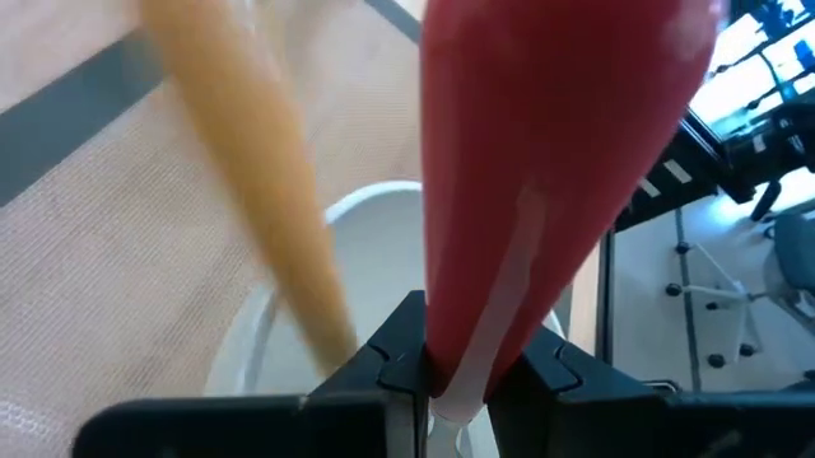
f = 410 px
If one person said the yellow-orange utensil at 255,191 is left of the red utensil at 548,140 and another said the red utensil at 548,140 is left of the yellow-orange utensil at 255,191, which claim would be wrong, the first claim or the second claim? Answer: The second claim.
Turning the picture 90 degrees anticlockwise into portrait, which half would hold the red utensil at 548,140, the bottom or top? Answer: Top.
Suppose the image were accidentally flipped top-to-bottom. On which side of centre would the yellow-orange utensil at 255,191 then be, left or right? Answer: Left.
